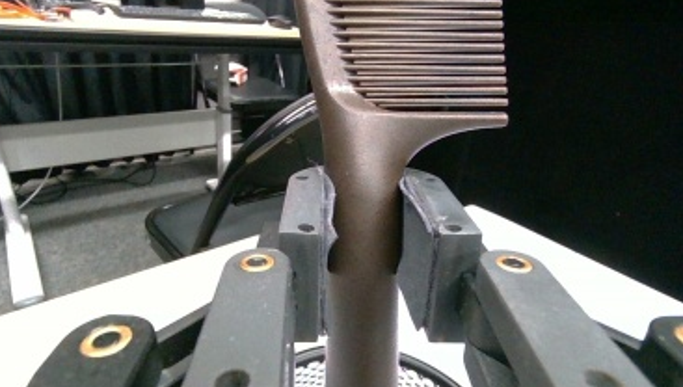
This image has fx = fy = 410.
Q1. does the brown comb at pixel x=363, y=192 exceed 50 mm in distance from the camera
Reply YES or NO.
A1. YES

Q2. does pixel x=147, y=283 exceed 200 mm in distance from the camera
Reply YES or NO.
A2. YES

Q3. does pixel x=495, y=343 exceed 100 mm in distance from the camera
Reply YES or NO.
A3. NO

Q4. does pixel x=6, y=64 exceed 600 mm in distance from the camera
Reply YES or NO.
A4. YES

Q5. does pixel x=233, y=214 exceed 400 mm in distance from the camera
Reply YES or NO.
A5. YES

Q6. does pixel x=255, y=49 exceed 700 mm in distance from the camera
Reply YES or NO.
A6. YES

